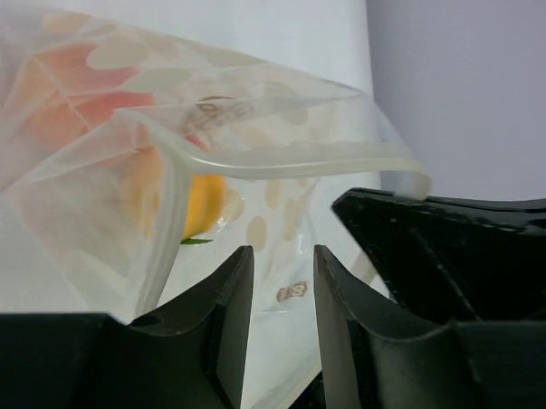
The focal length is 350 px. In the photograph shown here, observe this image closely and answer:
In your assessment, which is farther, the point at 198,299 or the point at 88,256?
the point at 88,256

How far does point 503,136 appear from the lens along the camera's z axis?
54.3 cm

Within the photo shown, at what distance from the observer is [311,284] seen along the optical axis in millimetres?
483

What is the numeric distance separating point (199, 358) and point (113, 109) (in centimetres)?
27.3

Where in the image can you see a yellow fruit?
(203,204)

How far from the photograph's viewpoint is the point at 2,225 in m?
0.23

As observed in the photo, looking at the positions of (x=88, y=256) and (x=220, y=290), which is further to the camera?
(x=88, y=256)

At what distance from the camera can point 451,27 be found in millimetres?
574

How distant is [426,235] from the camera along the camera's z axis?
0.14 meters

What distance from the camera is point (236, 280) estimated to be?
103 millimetres

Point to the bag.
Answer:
(284, 164)

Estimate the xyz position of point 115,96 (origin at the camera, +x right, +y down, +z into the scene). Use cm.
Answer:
(-12.5, -8.6, 28.3)

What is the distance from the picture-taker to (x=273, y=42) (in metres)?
0.43

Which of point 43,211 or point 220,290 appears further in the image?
point 43,211

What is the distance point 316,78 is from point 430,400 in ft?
1.67

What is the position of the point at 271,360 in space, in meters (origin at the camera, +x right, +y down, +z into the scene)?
(-0.002, 0.187, 0.418)

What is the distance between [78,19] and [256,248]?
26.6 cm

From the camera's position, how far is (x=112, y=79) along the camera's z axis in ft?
0.93

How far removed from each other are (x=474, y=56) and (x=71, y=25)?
1.856 feet
